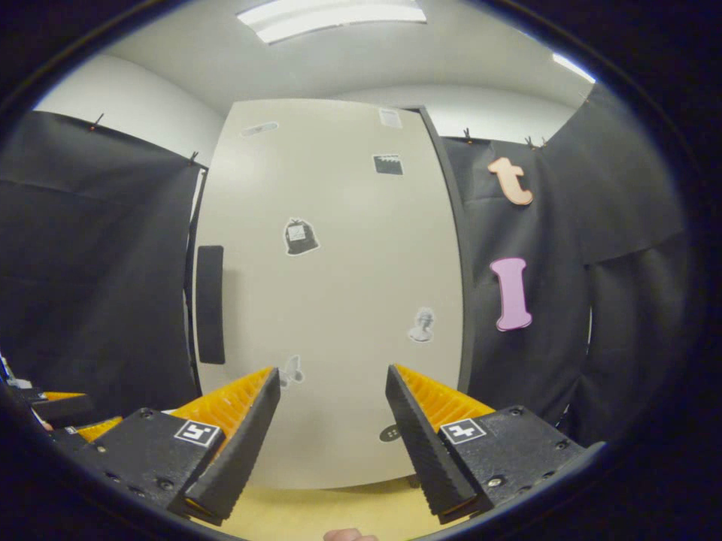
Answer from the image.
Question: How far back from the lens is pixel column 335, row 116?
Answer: Roughly 343mm from the viewpoint.

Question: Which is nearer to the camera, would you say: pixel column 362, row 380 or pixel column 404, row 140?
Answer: Should be pixel column 362, row 380.

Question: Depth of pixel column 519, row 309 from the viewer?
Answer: Roughly 773mm.

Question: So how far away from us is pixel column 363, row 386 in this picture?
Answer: About 286mm.

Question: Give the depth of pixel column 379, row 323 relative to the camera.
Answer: About 302mm from the camera.

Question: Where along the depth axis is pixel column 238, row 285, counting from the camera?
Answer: The camera is 263mm from pixel column 238, row 285.

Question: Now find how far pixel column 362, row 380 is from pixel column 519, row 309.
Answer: Just about 779mm.

